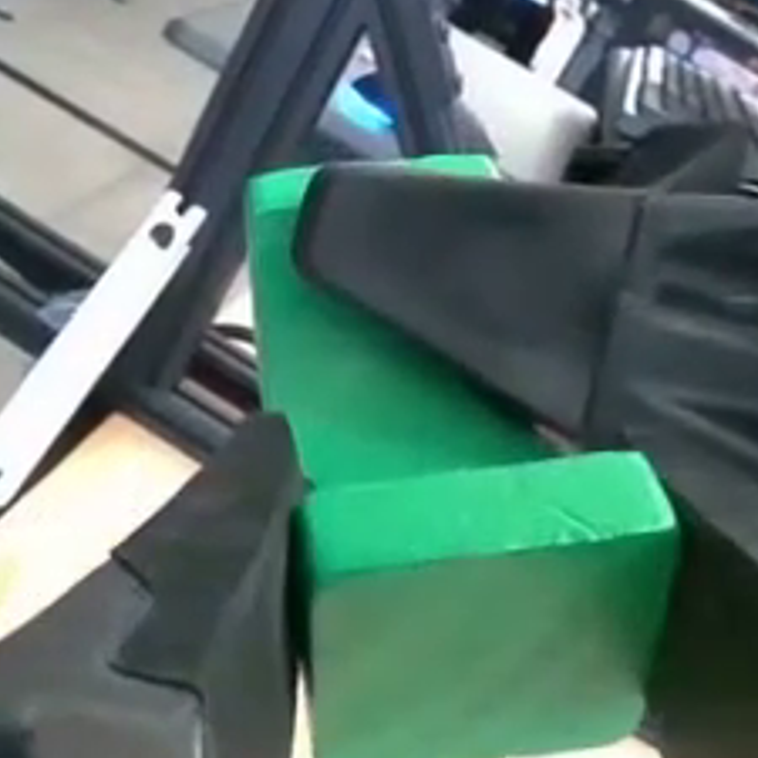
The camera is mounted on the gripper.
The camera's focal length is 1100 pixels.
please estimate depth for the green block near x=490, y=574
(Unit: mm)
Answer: about 85 mm
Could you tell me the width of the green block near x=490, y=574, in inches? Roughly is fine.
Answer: about 1 in
